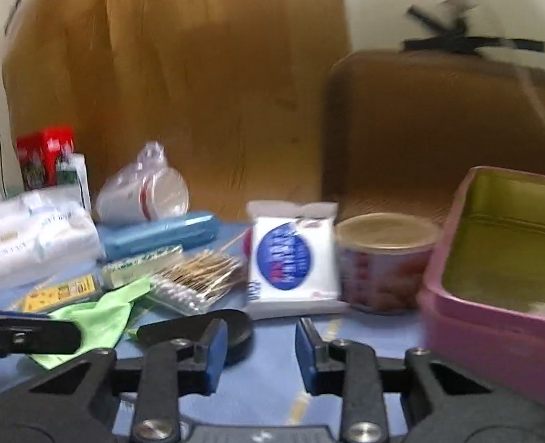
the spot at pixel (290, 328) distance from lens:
24.1 cm
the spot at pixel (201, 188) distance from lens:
57.9 cm
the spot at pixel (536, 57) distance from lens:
36.5 cm
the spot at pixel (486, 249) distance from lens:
31.5 cm
